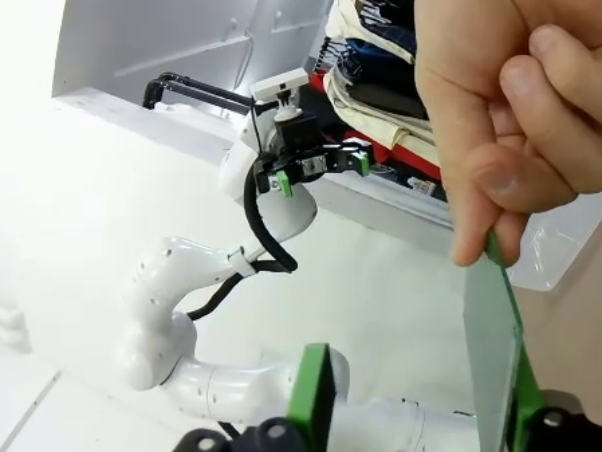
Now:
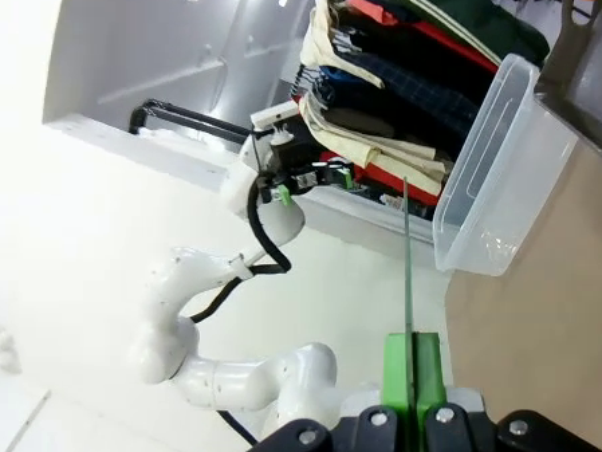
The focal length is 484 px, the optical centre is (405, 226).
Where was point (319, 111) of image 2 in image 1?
[344, 88]
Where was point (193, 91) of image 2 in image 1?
[217, 66]
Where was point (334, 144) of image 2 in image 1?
[359, 122]
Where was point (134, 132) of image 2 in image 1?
[149, 106]
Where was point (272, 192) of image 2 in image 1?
[270, 180]
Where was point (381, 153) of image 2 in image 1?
[409, 134]
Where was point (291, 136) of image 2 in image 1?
[299, 111]
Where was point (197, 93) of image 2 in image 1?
[221, 68]
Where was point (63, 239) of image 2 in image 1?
[73, 217]
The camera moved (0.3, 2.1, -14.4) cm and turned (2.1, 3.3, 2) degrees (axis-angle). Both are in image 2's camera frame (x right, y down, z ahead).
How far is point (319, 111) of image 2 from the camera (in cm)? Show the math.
Same point in image 1: (344, 88)
Lens distortion: small
With the camera's turn undone = (344, 88) rotated by (-2.1, -3.3, -2) degrees = (312, 109)
Parallax in x = 312 - 319 = -7 px, too small to triangulate
Depth: about 190.2 cm
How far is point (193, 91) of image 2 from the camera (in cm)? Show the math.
Same point in image 1: (217, 66)
Lens distortion: too large to triangulate
Depth: about 357.2 cm
